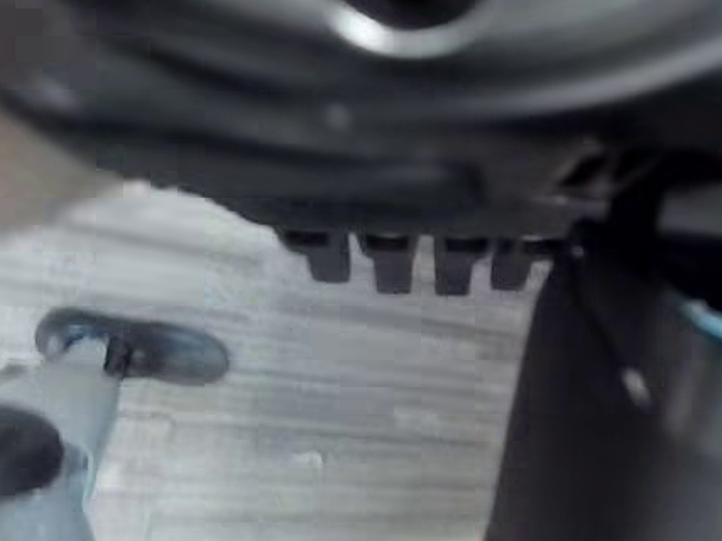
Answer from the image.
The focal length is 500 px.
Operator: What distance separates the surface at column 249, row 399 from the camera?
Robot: Roughly 66.6 cm from the viewpoint.
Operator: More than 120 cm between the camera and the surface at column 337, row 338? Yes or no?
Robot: No.
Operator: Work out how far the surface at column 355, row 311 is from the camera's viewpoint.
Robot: Somewhere near 67.1 cm.
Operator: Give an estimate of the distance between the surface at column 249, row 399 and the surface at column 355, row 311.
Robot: The distance is about 17.6 cm.
